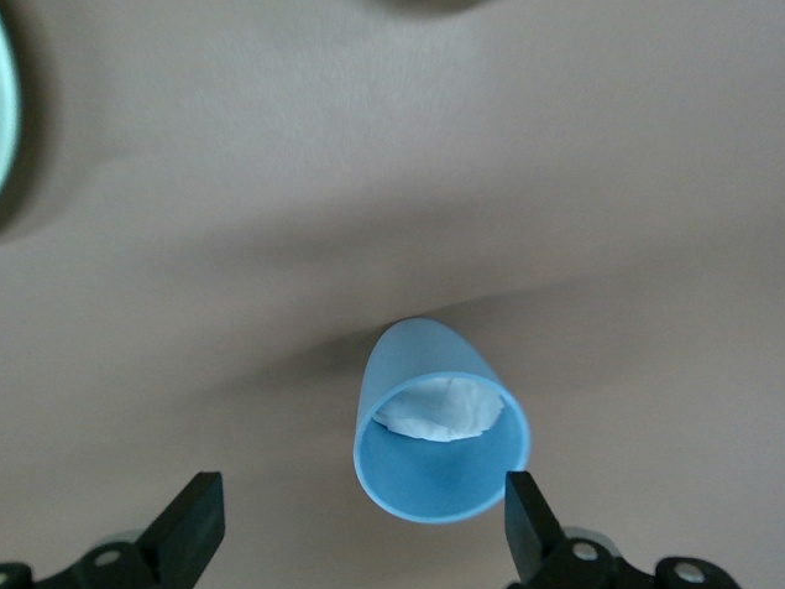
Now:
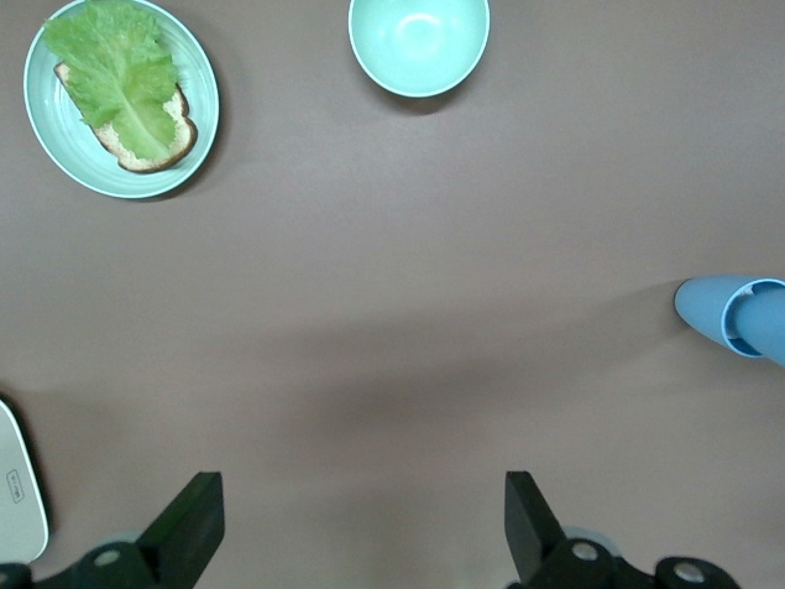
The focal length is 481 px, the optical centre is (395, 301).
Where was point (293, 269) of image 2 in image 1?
[248, 350]
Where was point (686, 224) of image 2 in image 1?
out of view
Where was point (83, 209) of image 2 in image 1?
out of view
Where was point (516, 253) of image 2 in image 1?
[647, 264]
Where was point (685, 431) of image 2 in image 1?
out of view
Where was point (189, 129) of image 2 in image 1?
out of view
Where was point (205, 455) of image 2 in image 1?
out of view
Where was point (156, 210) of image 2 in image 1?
out of view
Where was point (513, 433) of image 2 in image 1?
[642, 537]
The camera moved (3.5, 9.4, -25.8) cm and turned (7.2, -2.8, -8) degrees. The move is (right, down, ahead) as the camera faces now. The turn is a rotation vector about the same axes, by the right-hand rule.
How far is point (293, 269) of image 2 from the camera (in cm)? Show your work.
In image 1: (248, 350)
Lens distortion: small
Corrected for the turn = (248, 350) rotated by (-7.2, 2.8, 8) degrees = (261, 391)
Shift in y = 391 - 269 = 122 px
Pixels from centre = 391 - 301 = 90 px
Depth = (focal length * move down - pixels from centre * move ahead) / shift = (481 * 9.4 - 90 * (-25.8)) / 122 = (4521.4 - (-2322)) / 122 = 6843.4 / 122 = 56.1 cm
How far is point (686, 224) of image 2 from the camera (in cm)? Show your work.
In image 1: out of view, so can't triangulate
Estimated depth ≈ 54.7 cm
